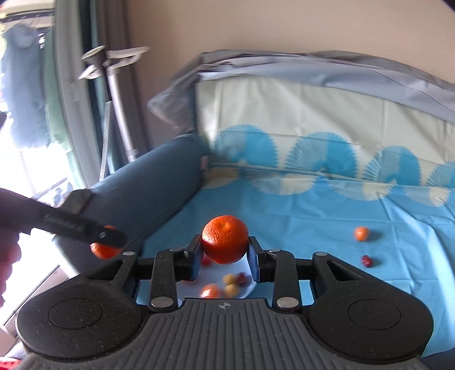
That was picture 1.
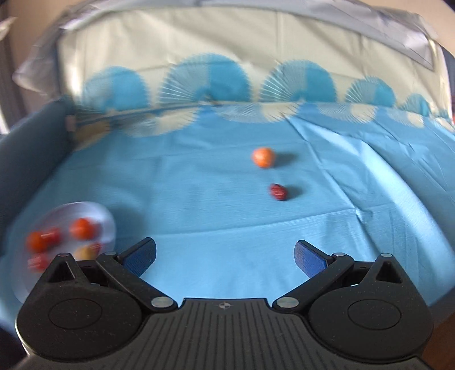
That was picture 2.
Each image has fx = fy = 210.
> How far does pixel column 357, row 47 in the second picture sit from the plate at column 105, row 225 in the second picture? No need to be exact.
84 centimeters
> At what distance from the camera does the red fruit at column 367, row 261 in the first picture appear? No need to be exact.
37 centimeters
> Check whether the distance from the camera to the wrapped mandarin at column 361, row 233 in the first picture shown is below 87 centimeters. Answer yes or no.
Yes
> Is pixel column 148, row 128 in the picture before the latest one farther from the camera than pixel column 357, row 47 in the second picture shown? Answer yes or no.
Yes
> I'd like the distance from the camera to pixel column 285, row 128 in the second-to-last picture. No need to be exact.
70 centimeters
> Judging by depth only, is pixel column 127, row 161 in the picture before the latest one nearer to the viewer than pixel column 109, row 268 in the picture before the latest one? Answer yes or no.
No
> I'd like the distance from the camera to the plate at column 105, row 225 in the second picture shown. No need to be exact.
27 centimeters
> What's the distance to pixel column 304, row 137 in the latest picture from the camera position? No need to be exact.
45 centimeters
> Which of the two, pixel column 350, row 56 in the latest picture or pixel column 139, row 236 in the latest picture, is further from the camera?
Pixel column 350, row 56 in the latest picture
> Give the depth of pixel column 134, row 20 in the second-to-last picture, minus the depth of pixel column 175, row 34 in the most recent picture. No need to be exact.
35 centimeters
